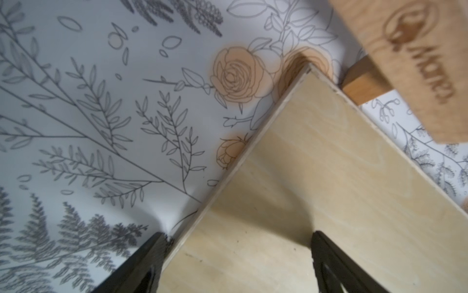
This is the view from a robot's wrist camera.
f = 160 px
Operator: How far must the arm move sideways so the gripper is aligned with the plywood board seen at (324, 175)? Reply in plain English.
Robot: Roughly 2 in to the right for the plywood board seen at (324, 175).
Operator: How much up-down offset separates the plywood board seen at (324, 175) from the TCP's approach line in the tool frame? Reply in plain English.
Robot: 1 in up relative to the gripper axis.
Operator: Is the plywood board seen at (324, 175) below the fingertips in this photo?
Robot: No.
